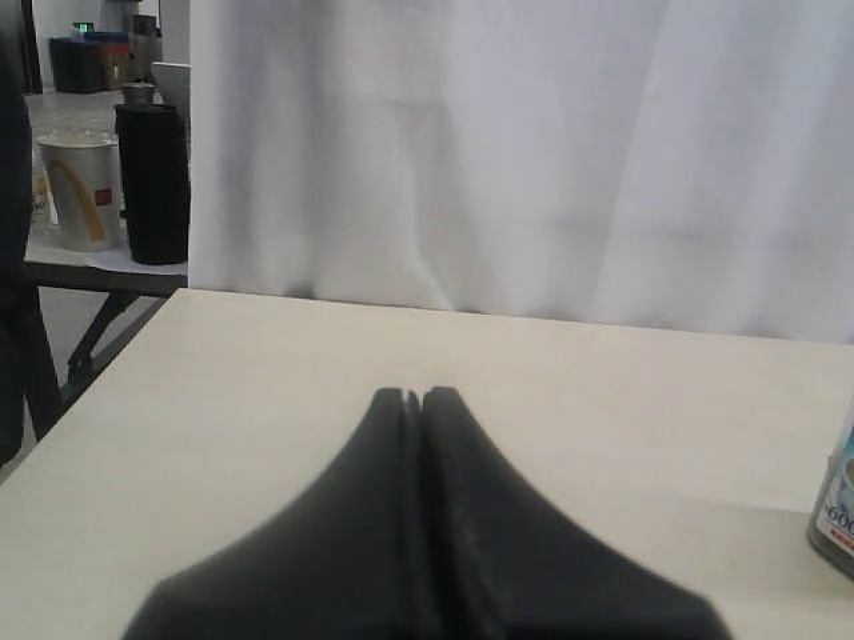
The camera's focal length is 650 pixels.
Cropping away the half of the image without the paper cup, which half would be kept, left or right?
left
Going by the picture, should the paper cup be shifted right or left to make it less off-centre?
right
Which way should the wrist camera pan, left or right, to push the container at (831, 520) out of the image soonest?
left
